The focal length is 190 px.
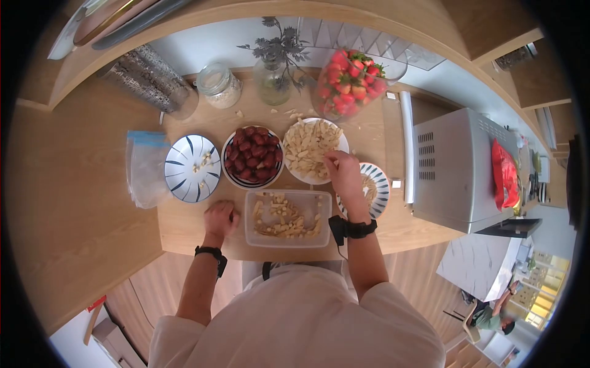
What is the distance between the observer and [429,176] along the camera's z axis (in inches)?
18.26

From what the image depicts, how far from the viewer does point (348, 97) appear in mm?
370

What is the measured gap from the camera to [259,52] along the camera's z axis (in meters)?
0.29

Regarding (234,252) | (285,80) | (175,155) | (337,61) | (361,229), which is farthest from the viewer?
(234,252)

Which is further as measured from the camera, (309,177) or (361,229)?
(309,177)

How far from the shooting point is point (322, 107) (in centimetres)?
50.8

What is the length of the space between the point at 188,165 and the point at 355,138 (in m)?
0.52

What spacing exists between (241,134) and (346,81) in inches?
11.64

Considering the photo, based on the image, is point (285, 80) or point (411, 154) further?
point (411, 154)

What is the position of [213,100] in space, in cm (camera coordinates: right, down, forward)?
(-22.5, -23.1, 45.1)

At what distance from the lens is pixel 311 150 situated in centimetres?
51.7

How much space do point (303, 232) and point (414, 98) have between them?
598 mm

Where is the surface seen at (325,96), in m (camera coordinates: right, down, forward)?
(0.079, -0.220, 0.437)

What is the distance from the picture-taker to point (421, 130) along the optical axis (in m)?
0.49

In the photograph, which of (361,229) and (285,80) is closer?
(285,80)

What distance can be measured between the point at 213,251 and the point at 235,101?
0.42 meters

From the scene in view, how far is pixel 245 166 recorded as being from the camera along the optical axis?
490 millimetres

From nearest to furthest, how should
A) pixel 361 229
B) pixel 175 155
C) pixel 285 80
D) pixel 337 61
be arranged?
1. pixel 285 80
2. pixel 337 61
3. pixel 361 229
4. pixel 175 155

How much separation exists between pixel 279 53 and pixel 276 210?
403 mm

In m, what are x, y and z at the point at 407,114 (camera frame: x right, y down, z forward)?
(0.396, -0.243, 0.541)

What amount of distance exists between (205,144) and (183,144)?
0.08m

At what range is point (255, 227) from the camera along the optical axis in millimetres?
534

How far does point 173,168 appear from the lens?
1.648ft
